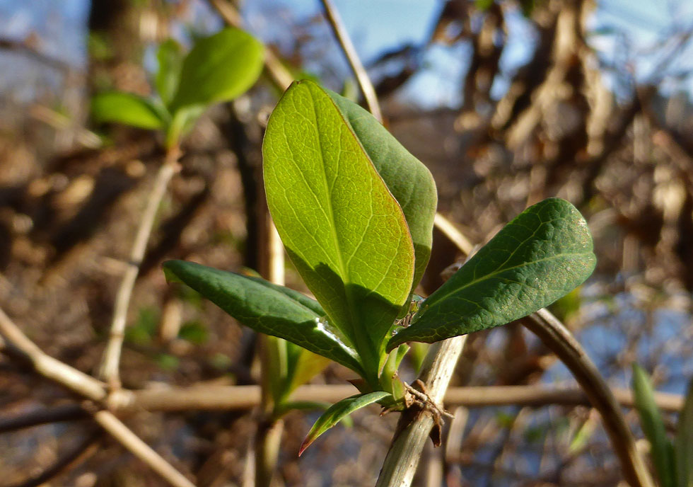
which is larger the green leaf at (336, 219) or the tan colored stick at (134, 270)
the tan colored stick
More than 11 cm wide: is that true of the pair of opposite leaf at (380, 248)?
no
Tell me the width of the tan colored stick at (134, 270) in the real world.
0.3 cm
